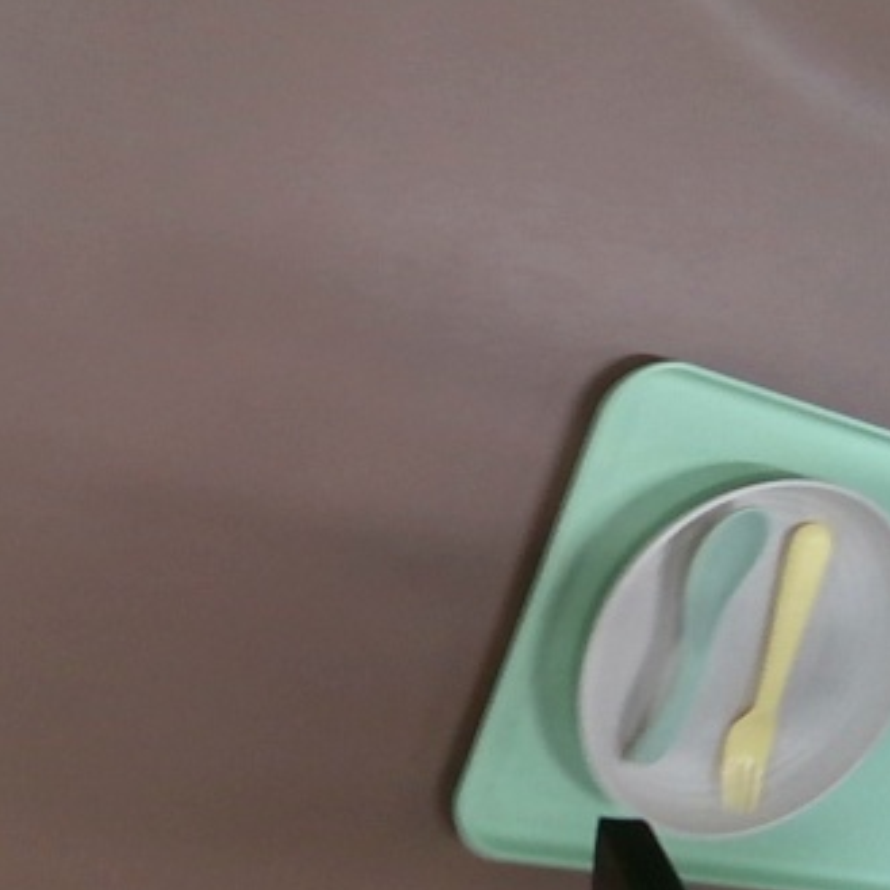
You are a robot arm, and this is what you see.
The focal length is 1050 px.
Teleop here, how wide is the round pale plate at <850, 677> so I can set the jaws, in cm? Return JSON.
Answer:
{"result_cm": 20.0}
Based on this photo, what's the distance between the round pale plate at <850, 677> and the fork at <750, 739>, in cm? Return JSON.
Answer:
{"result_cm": 6.6}
